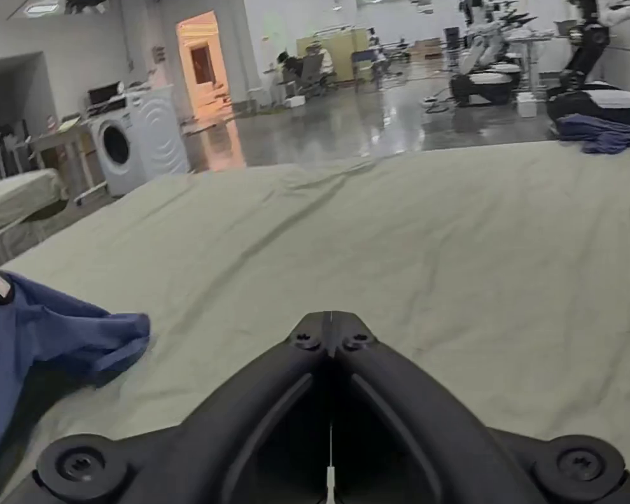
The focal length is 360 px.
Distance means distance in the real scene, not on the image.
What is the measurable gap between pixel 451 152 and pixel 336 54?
21.134 ft

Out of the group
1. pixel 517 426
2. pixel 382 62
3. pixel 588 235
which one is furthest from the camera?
pixel 382 62

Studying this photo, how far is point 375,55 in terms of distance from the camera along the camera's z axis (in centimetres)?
600.7

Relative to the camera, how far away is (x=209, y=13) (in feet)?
20.14

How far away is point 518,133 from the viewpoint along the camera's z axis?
2462 mm

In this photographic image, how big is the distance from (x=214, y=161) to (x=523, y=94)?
322.0 cm

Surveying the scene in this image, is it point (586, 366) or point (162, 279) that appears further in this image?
point (162, 279)

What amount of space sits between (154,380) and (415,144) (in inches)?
109.02

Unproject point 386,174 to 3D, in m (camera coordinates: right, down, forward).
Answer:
(0.183, -0.194, 0.895)

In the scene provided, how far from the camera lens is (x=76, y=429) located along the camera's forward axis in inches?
13.24

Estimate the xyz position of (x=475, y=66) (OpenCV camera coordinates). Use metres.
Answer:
(1.859, -2.048, 3.475)

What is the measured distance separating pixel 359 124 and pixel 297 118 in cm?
147.0

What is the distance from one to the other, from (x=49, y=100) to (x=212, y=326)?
762.1 cm

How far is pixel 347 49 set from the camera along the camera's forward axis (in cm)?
623.1

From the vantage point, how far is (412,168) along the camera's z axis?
899 millimetres

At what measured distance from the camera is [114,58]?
249.66 inches

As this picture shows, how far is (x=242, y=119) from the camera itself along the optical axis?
20.099ft

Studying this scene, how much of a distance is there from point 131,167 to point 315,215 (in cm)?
257.5

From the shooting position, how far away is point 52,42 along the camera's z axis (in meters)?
5.01

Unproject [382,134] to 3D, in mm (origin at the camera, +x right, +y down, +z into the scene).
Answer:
(658, -1120, 3320)

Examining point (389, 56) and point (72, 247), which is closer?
point (72, 247)

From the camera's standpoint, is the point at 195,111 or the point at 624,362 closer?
the point at 624,362

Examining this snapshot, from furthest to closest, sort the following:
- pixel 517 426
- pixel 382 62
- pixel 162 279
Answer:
pixel 382 62 → pixel 162 279 → pixel 517 426
